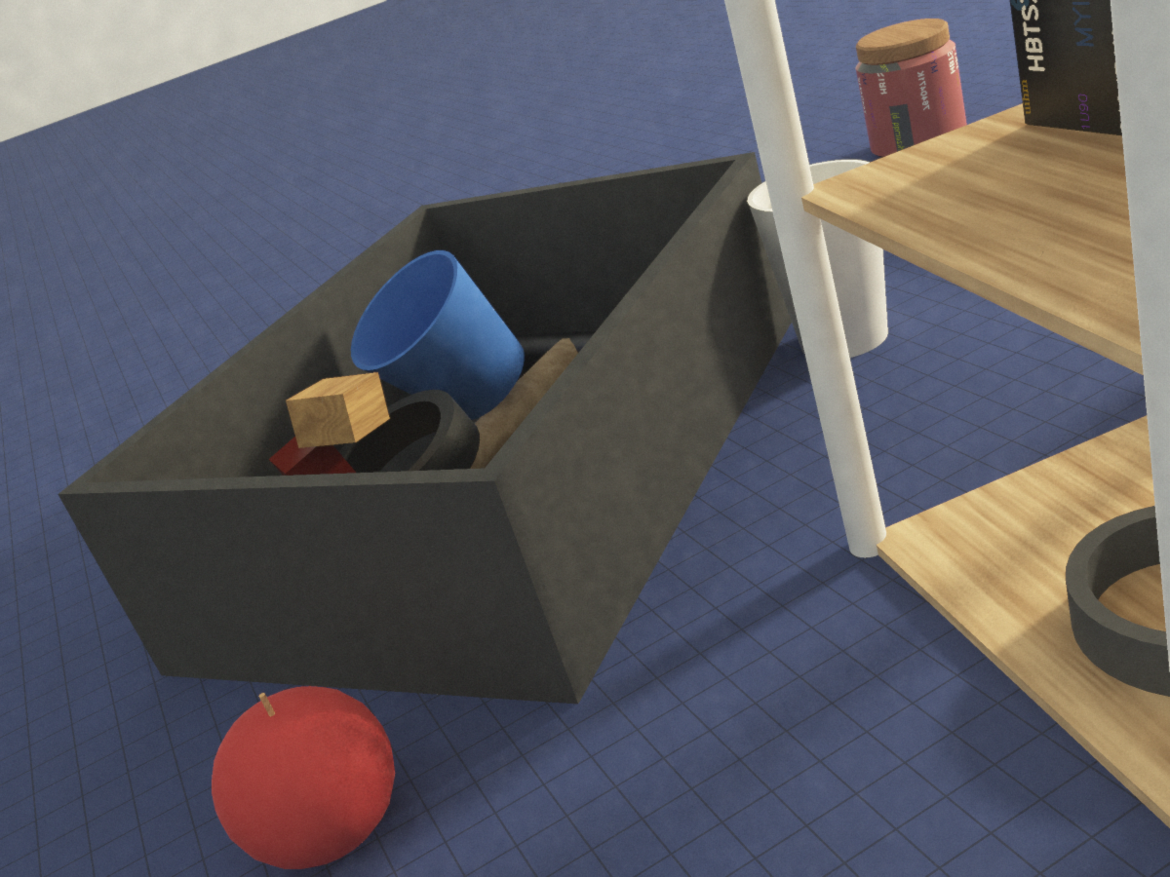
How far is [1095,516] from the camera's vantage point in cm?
55.1

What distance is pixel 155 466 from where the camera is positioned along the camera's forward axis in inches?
26.12

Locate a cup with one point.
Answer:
(450, 345)

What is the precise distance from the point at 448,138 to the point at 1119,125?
1287mm

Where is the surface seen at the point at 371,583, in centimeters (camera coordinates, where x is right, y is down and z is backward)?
(-9.7, 6.6, -56.2)

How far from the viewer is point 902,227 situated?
1.453 ft

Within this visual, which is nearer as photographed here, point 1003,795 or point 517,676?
point 1003,795

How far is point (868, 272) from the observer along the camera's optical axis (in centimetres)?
74.0

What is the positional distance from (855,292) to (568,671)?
324 mm

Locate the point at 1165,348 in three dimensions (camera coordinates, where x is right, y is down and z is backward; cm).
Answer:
(14.0, -2.2, -29.6)

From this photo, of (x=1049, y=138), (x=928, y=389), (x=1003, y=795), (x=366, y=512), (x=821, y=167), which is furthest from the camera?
(x=821, y=167)

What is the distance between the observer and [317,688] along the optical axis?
510 millimetres

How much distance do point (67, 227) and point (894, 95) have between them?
1355 mm

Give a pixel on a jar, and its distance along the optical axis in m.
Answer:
(909, 85), 1.013 m

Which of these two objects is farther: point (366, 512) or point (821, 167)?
point (821, 167)

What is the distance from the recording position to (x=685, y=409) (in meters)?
0.671

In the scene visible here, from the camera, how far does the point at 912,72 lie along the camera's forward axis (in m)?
1.008

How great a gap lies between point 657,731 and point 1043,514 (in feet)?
0.673

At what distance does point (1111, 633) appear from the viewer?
1.490 ft
